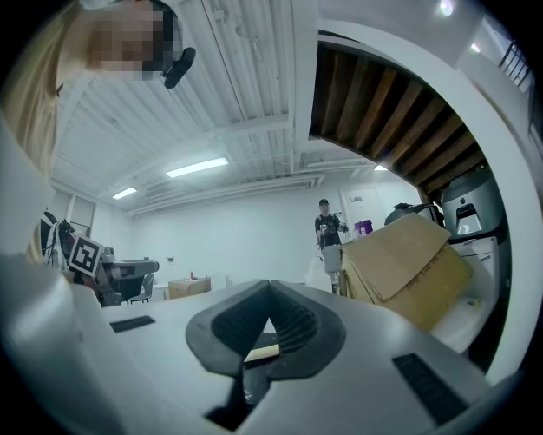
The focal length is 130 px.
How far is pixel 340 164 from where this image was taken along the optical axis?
7.994 feet

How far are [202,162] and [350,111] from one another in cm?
221.4

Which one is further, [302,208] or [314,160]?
[302,208]

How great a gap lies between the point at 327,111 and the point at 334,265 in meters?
1.831

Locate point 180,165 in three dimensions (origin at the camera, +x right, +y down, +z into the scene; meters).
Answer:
(-1.855, -1.059, 2.259)

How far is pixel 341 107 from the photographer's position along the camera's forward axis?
1.254m

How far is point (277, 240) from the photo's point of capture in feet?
9.376

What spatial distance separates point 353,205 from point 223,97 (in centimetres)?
328.9

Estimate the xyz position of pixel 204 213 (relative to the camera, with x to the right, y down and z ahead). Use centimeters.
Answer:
(-176.0, -11.0, 320.9)

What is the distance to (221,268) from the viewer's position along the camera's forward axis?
2.823 m

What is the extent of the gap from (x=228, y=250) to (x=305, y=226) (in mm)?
1850

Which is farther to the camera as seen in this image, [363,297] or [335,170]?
[335,170]

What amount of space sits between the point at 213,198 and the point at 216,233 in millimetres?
926

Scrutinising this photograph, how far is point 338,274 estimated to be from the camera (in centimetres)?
58.7

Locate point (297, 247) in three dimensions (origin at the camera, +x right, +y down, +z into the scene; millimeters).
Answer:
(573, 661, 2770)

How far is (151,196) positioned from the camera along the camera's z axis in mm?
2811

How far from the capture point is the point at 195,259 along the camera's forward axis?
294.2cm

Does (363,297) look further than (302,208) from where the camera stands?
No

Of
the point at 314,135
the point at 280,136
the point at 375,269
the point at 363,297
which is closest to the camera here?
the point at 375,269

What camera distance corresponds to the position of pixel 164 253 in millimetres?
3077

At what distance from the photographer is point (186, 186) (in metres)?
2.915

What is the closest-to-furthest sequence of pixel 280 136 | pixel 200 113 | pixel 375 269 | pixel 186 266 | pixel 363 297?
1. pixel 375 269
2. pixel 363 297
3. pixel 200 113
4. pixel 280 136
5. pixel 186 266

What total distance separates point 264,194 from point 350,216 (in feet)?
7.058
